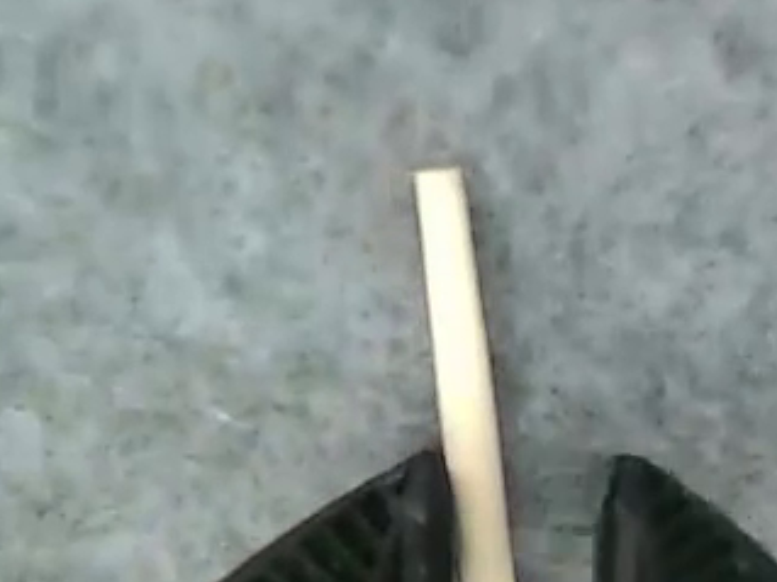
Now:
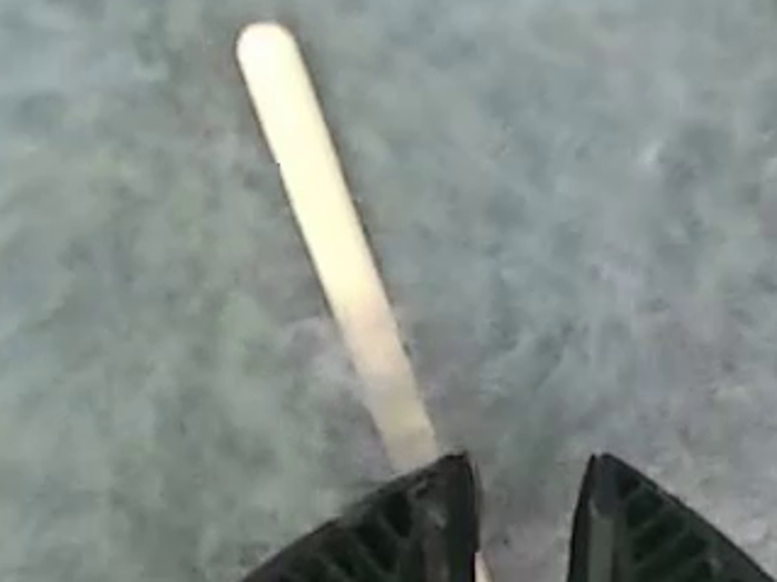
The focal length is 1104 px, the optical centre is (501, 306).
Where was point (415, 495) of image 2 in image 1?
on the gripper
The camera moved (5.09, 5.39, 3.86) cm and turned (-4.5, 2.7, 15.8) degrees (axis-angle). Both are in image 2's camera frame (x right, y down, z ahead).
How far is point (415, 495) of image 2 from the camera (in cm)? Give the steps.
Same point in image 1: it moves with the camera, so can't triangulate
Depth by eye: about 12.3 cm
